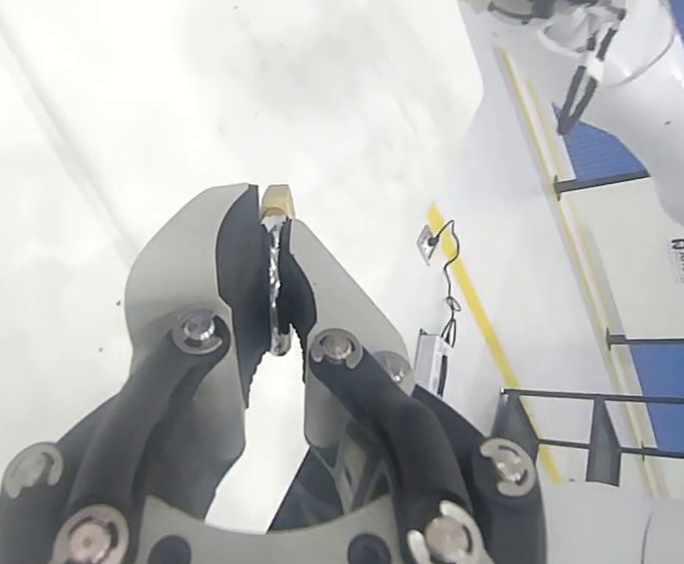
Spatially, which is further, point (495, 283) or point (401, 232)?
point (495, 283)

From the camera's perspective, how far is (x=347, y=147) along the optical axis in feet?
1.32

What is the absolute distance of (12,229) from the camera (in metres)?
0.19

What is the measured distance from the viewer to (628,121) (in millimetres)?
410

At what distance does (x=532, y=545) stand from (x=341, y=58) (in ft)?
1.31

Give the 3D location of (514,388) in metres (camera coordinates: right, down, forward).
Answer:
(0.875, 0.538, 2.626)

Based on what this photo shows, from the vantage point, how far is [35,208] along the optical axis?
196 millimetres

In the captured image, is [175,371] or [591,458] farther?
[591,458]

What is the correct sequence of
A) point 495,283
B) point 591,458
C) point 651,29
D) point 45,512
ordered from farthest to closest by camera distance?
point 495,283 → point 591,458 → point 651,29 → point 45,512

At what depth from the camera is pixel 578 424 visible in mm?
3340

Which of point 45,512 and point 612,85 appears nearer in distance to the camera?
point 45,512

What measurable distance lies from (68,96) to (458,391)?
2.05 metres

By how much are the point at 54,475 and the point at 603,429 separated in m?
2.42

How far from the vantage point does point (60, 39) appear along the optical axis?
0.20 meters

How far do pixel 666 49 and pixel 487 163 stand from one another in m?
2.35

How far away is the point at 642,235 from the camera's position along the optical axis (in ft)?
11.87

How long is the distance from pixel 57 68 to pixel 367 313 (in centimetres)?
20.1

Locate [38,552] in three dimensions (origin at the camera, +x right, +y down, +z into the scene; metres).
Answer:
(-0.042, 0.038, 0.065)

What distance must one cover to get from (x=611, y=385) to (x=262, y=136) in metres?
4.75

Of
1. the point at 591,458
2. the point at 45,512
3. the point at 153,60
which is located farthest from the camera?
the point at 591,458

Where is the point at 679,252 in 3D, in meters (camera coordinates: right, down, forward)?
(2.366, -0.208, 3.575)

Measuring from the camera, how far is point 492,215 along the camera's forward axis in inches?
102.42

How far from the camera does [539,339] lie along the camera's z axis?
301.9 centimetres
